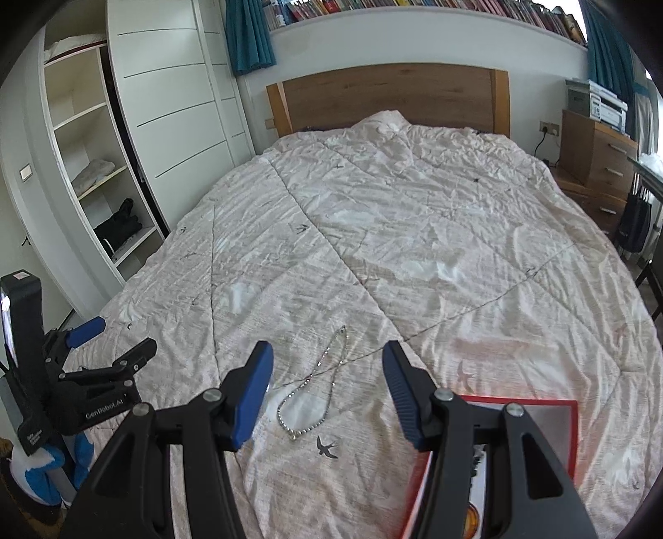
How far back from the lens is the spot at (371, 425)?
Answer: ~270mm
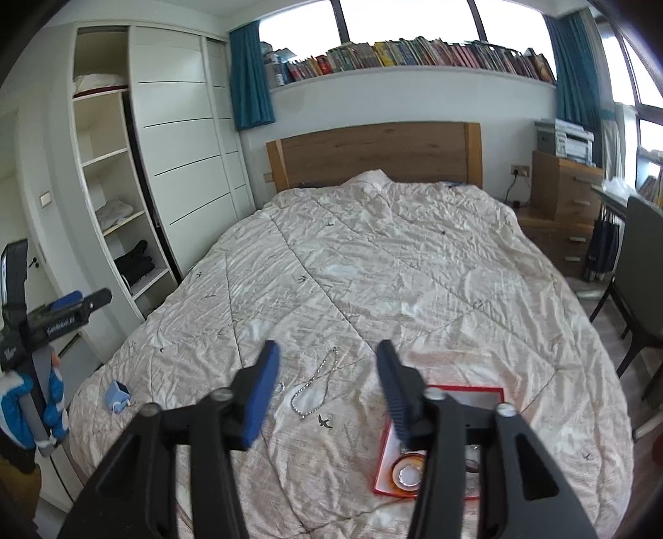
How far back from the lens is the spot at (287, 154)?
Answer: ~1752mm
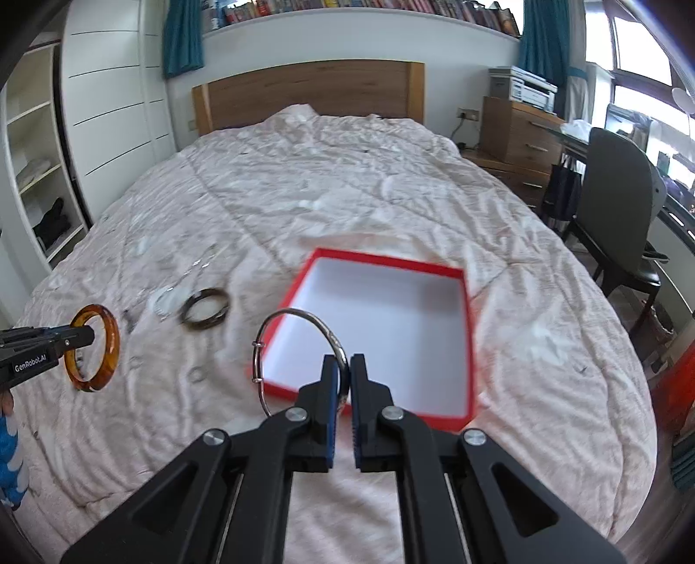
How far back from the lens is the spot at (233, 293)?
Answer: ~347mm
